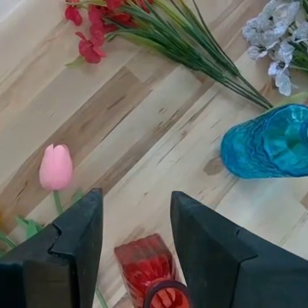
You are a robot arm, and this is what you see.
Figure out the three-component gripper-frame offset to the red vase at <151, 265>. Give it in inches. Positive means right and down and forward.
(+0.7, +4.1, +3.3)

